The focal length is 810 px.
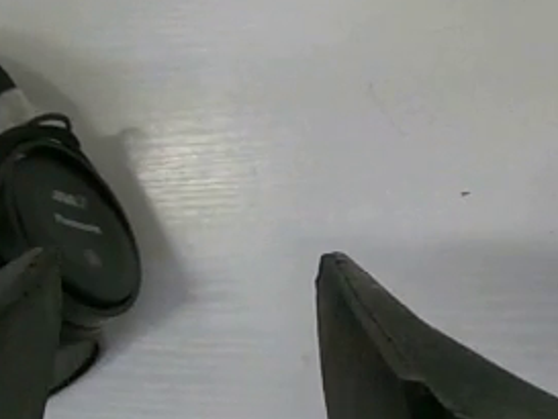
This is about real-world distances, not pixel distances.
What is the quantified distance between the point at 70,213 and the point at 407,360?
0.601ft

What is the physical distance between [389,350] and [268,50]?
229 mm

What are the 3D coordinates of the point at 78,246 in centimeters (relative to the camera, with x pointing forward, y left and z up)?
(25.6, 6.5, -1.2)

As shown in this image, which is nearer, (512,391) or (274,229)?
(512,391)

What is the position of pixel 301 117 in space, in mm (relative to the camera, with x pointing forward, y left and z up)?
(312, -8, 36)

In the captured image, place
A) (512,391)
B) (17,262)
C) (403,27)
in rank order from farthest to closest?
(403,27) > (17,262) > (512,391)

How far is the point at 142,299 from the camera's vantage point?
32.0cm

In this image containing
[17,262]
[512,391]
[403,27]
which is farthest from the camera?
[403,27]

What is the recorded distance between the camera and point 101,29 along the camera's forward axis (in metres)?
0.319

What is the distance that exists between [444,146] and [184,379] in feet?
0.443

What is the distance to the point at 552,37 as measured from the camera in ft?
0.991

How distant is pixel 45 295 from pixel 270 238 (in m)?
0.183

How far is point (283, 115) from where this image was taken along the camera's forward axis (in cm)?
31.3

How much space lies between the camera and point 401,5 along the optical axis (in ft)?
1.007

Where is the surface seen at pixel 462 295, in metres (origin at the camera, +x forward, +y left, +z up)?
(0.308, -0.068, -0.032)

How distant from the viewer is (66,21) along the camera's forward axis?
32.0cm

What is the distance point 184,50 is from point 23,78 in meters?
0.069

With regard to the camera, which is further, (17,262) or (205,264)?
(205,264)

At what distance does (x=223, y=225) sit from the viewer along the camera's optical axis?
31.6 centimetres

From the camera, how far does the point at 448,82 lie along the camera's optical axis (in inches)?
12.06

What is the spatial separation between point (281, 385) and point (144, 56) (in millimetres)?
140

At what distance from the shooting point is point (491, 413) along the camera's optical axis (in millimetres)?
79
